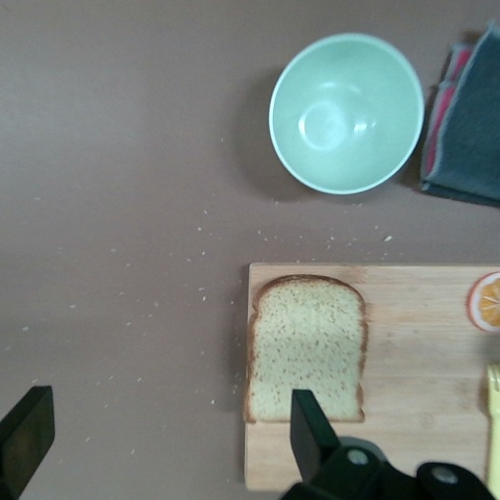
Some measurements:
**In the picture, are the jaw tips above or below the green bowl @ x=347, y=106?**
The jaw tips appear below the green bowl @ x=347, y=106 in the picture.

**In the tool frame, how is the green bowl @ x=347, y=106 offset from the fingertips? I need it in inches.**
In the end effector's own frame, reaching the green bowl @ x=347, y=106 takes a move of 5.4 inches right, 6.4 inches up and 7.9 inches forward.

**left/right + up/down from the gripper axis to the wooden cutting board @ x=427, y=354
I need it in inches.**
To line the gripper up with the wooden cutting board @ x=427, y=354 in its own frame, it should move 9.0 inches right and 2.5 inches down.

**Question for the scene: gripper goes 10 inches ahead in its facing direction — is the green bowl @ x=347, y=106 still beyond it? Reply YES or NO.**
NO

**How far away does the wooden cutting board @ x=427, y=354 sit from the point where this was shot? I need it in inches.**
The wooden cutting board @ x=427, y=354 appears at a camera distance of 15.1 inches.

